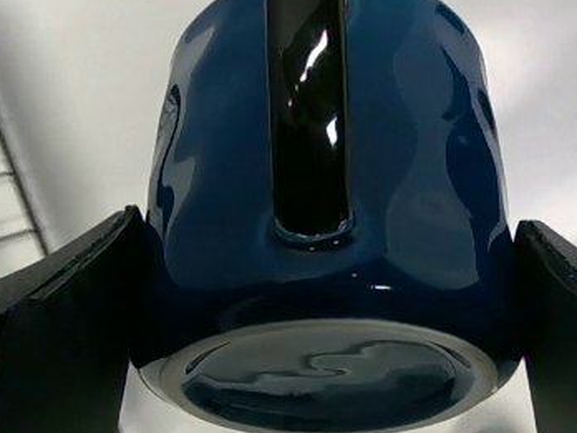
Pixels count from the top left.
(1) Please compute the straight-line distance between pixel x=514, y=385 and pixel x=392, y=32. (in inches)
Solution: ~17.2 in.
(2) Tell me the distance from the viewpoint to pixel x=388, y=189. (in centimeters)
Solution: ~11.4 cm.
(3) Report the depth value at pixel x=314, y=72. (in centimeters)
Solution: ~10.1 cm.
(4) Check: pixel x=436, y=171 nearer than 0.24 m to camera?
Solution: Yes.
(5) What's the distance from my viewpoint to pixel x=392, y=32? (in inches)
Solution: ~5.2 in.
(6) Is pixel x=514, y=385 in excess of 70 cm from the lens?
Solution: No.
